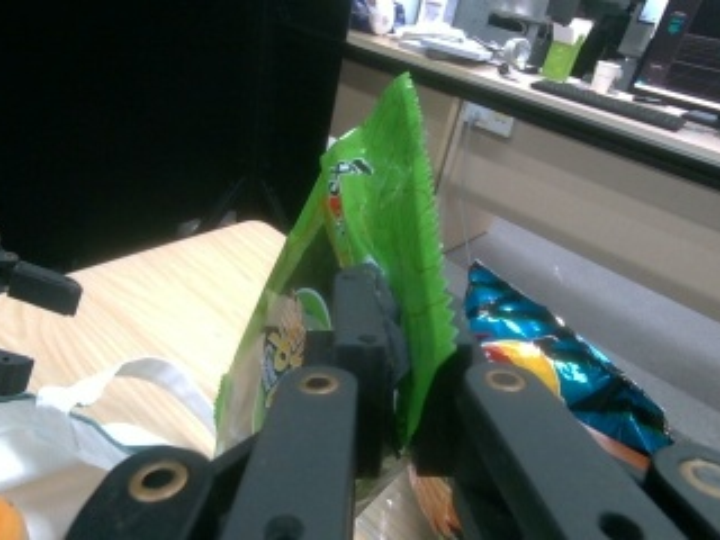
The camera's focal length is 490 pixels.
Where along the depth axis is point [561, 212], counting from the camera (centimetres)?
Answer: 154.2 centimetres
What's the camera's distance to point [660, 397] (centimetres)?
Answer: 157.4 centimetres
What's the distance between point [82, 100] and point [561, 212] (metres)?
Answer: 1.383 metres
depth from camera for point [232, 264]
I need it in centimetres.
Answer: 62.7 centimetres
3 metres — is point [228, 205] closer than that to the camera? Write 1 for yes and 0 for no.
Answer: 1
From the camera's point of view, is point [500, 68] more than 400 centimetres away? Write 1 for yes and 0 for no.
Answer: 0
